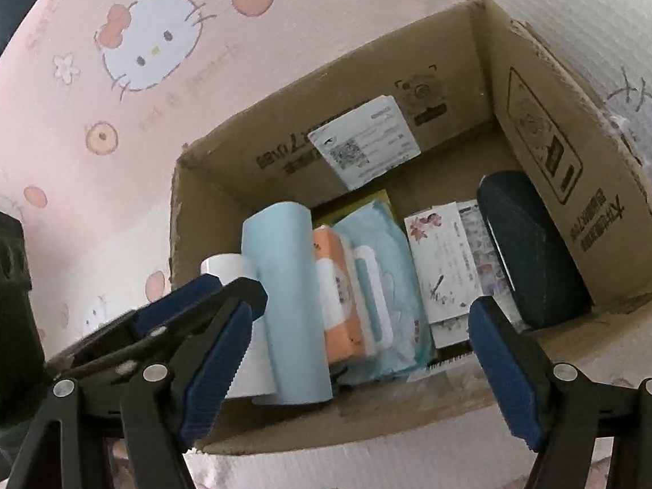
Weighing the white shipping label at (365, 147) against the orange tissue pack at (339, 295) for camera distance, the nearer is the orange tissue pack.
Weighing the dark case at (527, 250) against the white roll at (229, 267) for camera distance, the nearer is the white roll.
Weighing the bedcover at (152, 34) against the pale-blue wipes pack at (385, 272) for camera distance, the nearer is the pale-blue wipes pack.
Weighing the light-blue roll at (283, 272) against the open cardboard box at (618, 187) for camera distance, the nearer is the open cardboard box.
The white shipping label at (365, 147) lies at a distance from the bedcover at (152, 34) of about 38.1 centimeters.
